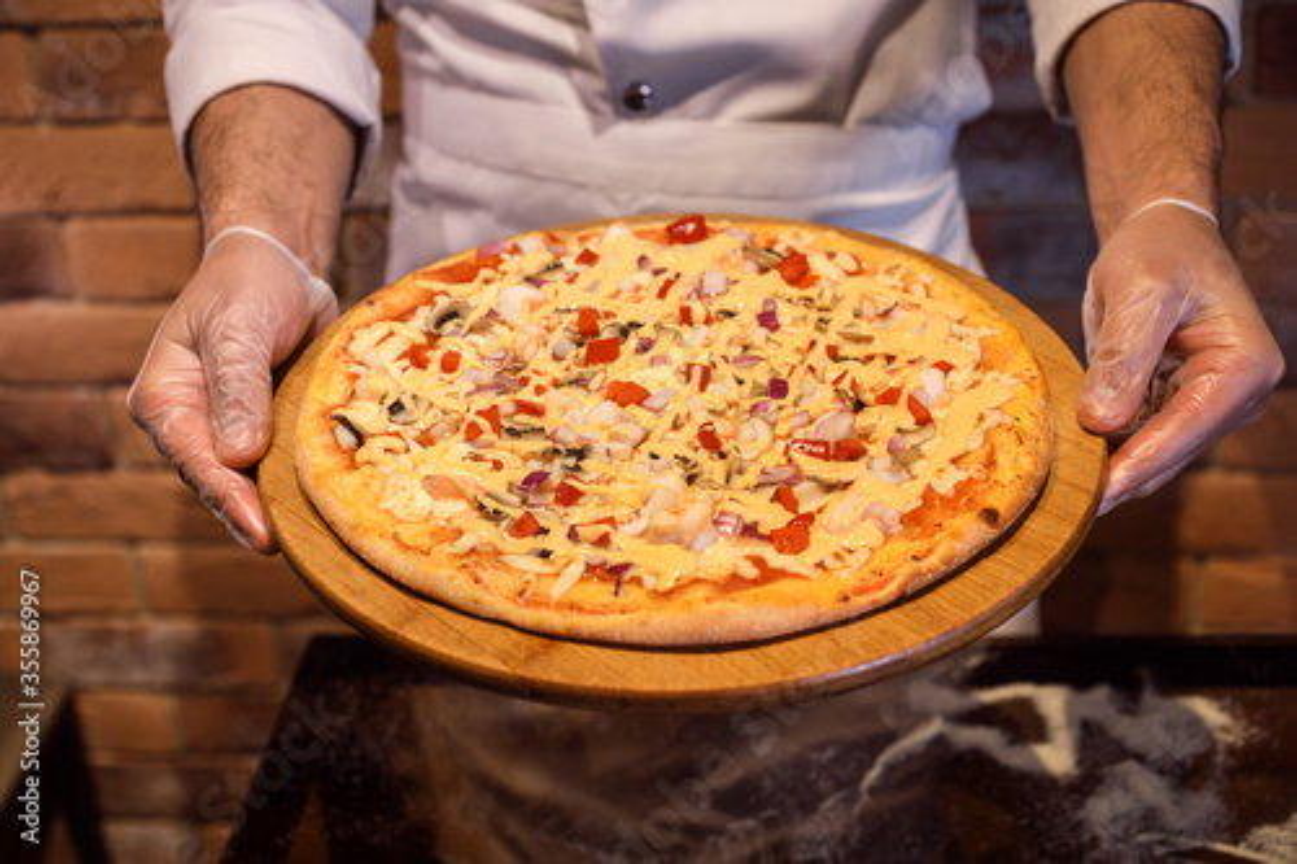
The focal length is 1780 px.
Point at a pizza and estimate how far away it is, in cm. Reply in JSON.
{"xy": [675, 429], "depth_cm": 76.5}
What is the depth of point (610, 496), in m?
0.726
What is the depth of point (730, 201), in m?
0.920
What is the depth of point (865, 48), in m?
0.889
